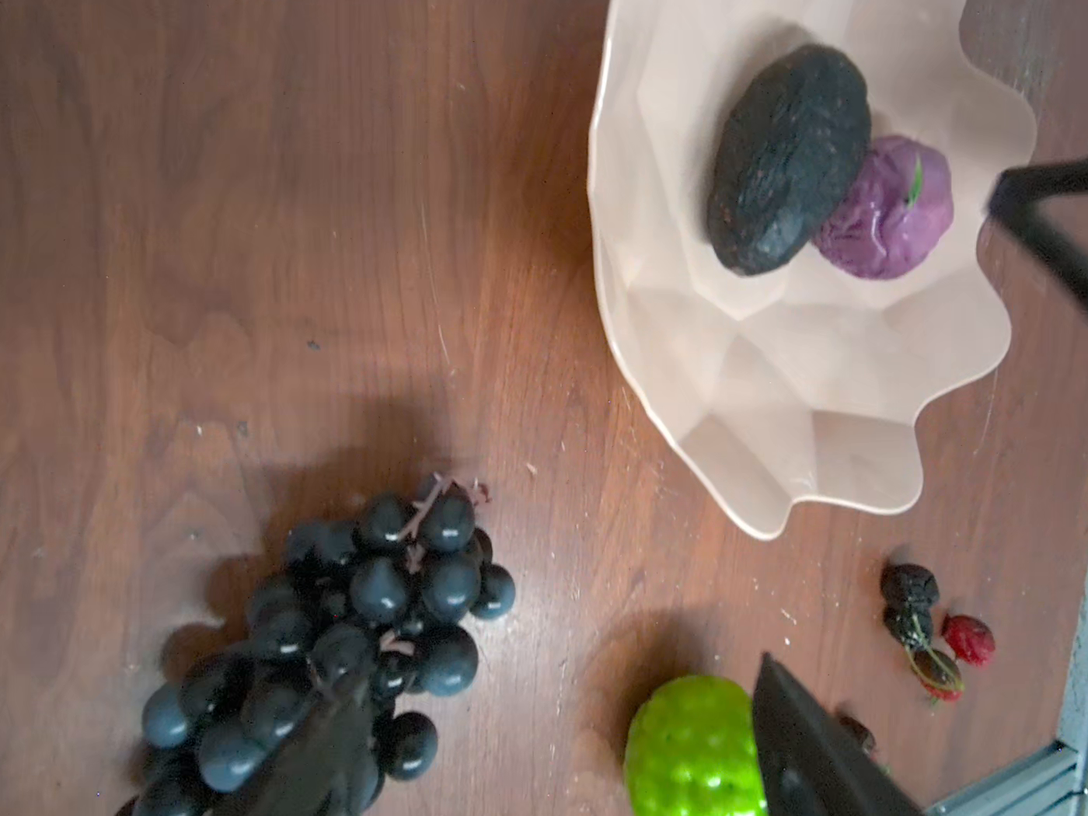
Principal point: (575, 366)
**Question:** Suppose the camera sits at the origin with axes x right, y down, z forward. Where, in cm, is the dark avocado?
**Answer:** (9.0, -9.0, 21.0)

